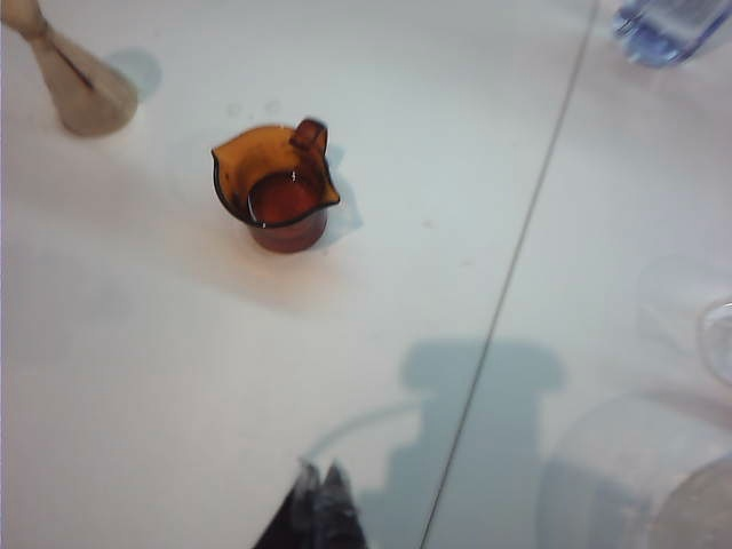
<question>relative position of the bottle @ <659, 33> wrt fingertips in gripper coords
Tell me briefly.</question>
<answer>Go 19.4 cm right, 3.6 cm up and 32.2 cm forward.</answer>
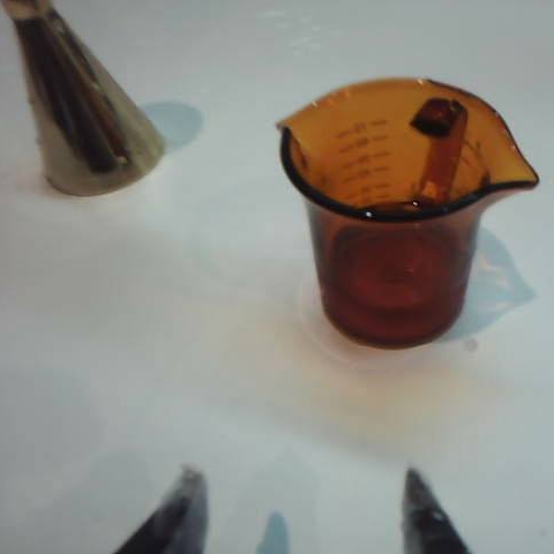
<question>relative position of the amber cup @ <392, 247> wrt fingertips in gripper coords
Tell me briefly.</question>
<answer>Go 1.7 cm right, 1.8 cm up and 5.5 cm forward.</answer>
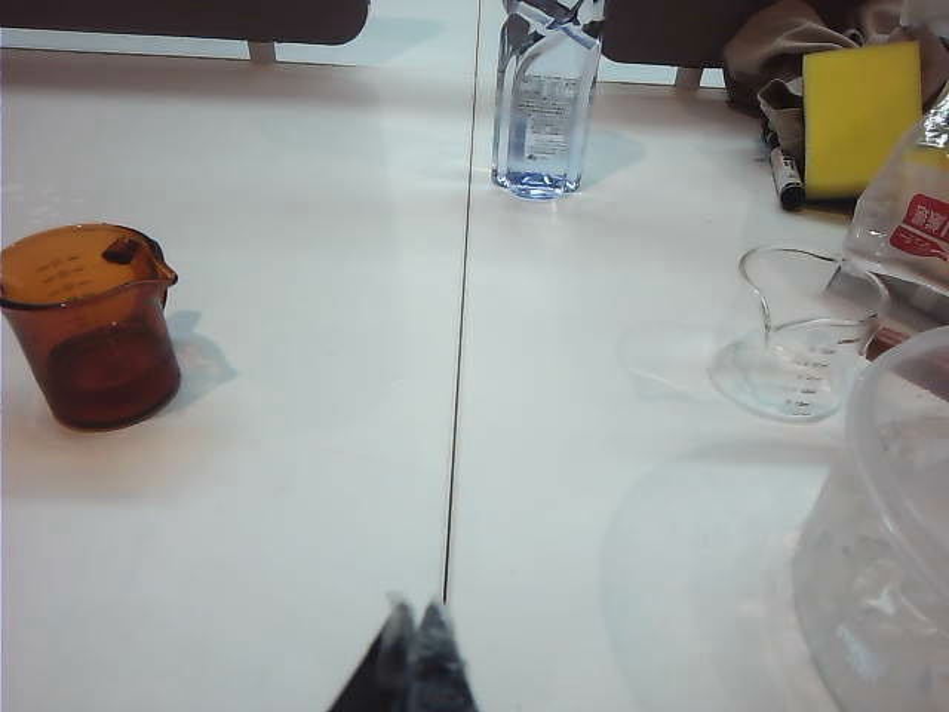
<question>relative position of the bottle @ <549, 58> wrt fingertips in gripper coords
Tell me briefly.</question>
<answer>Go 4.0 cm right, 2.2 cm up and 36.3 cm forward.</answer>
